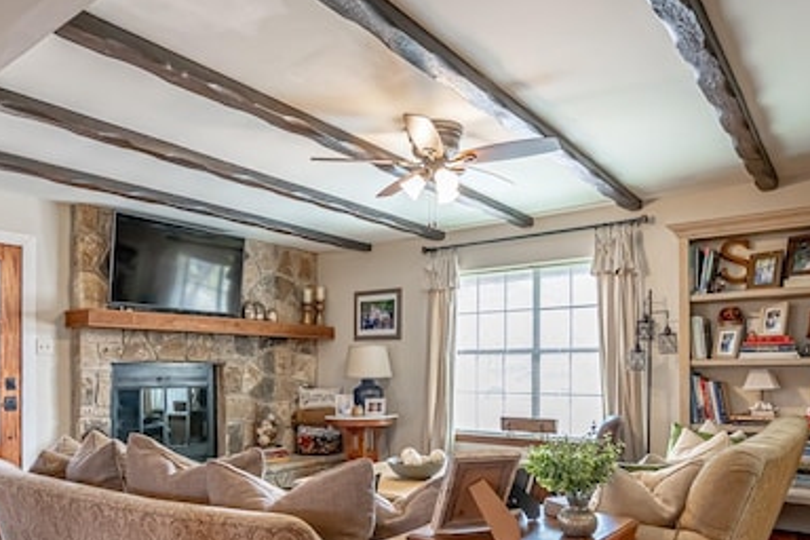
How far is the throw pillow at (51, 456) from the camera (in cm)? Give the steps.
Opposite edges: (68, 435), (47, 476)
Real size ≈ 19.4 cm
Size in the image = √((68 − 47)² + (476 − 435)²) = 46 px
Focal length ≈ 630 px
Depth = focal length × real size / size in the image = 630 × 19.4 / 46 = 265.7 cm
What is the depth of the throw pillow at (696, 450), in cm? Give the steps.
Opposite edges: (668, 462), (728, 434)
Real size ≈ 36.5 cm
Size in the image = √((728 − 668)² + (462 − 434)²) = 66 px
Depth = focal length × real size / size in the image = 630 × 36.5 / 66 = 348.4 cm
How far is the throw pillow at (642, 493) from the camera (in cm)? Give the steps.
Opposite edges: (595, 507), (702, 460)
Real size ≈ 40.5 cm
Size in the image = √((702 − 595)² + (507 − 460)²) = 117 px
Depth = focal length × real size / size in the image = 630 × 40.5 / 117 = 218.1 cm
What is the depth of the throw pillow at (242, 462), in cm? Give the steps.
Opposite edges: (218, 458), (263, 477)
Real size ≈ 17.6 cm
Size in the image = √((263 − 218)² + (477 − 458)²) = 49 px
Depth = focal length × real size / size in the image = 630 × 17.6 / 49 = 226.3 cm
